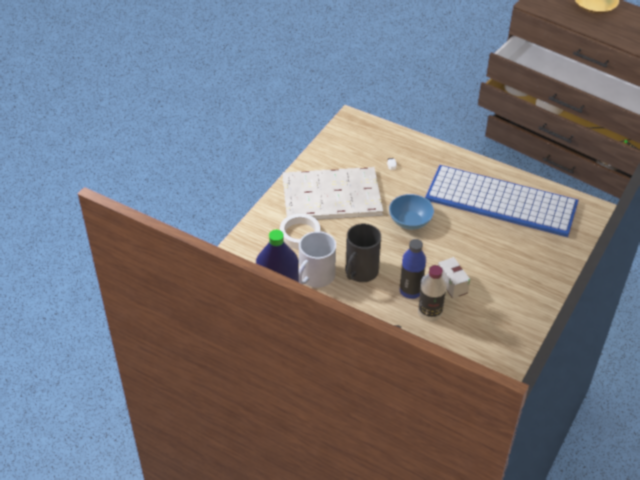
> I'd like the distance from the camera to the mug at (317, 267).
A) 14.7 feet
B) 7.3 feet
B
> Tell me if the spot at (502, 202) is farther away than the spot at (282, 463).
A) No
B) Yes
B
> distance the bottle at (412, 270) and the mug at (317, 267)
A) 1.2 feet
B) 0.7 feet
B
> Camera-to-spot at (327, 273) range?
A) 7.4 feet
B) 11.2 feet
A
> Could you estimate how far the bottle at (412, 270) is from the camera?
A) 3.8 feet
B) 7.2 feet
B
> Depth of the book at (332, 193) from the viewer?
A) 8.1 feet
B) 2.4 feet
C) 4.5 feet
A
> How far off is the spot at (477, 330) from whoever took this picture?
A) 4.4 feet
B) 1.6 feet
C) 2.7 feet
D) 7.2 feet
D
